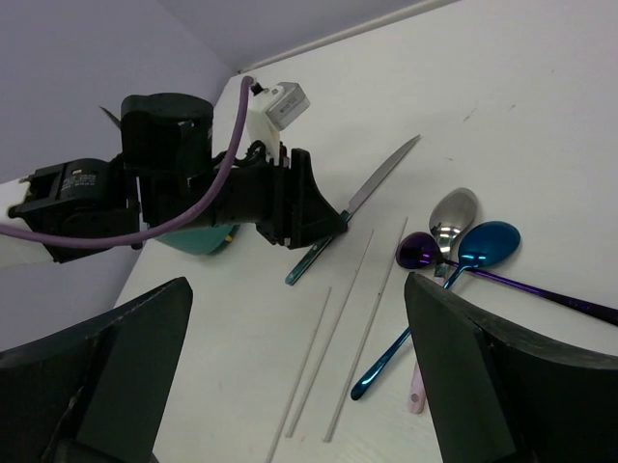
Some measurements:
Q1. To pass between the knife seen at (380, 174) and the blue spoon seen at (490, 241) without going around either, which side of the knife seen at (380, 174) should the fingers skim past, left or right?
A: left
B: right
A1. B

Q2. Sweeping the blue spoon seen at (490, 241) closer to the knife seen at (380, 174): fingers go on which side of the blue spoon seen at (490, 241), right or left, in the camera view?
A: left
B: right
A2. B

